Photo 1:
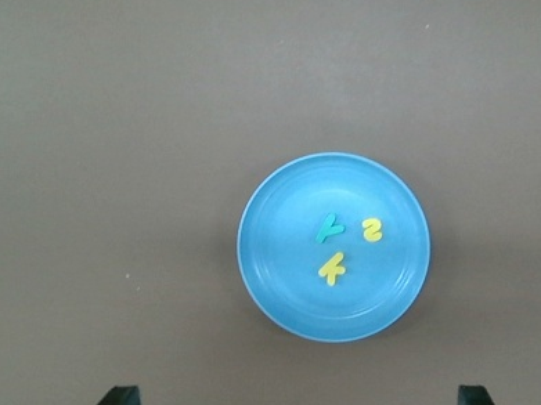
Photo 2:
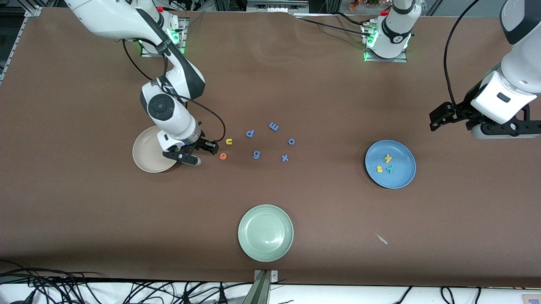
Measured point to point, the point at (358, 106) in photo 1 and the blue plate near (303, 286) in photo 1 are 198 mm apart.
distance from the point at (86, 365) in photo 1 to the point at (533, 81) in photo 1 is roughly 575 mm
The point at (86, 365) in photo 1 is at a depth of 629 mm.
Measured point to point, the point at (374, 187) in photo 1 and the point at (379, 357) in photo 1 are 188 mm apart.
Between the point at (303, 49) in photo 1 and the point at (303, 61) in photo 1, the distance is 13 mm.
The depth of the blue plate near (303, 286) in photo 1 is 570 mm.
